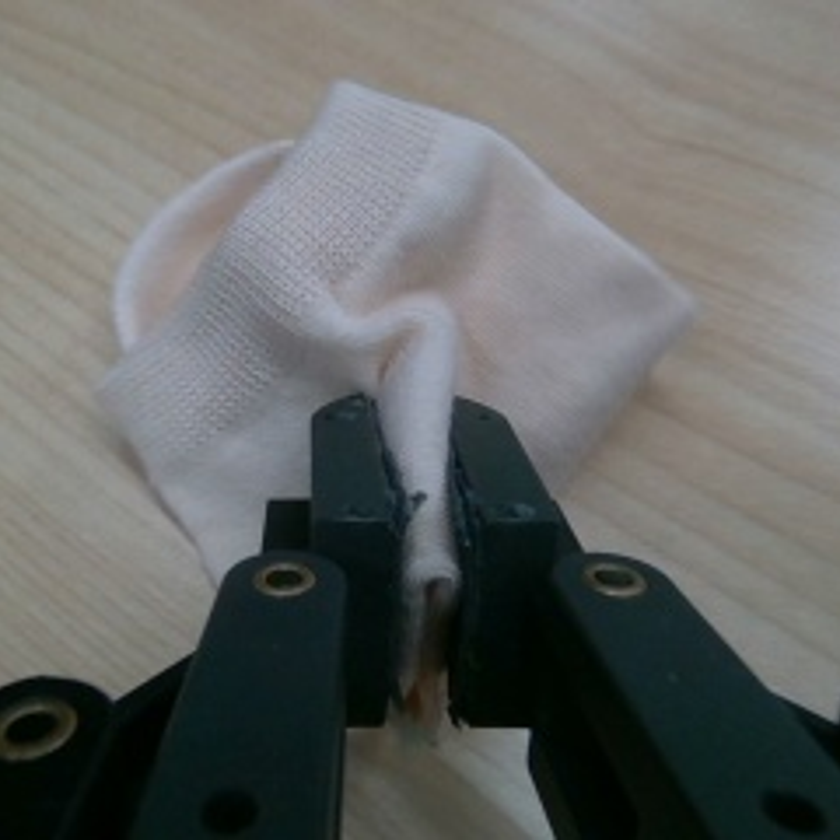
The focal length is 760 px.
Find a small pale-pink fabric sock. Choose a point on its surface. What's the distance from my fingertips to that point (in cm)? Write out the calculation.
Where the fingertips would meet: pixel (401, 463), depth: about 11.2 cm
Small pale-pink fabric sock: pixel (376, 260), depth: about 9.6 cm
Ahead = object depth - fingertip depth = 9.6 - 11.2 = -1.6 cm
Right of the fingertips: about -0.4 cm
Down from the fingertips: about -2.7 cm
Straight-line distance = sqrt(ahead^2 + right^2 + down^2) = sqrt((-1.6)^2 + (-0.4)^2 + (-2.7)^2) = 3.2 cm
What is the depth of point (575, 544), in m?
0.078
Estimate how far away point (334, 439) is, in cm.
8.8
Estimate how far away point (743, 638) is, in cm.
10.7
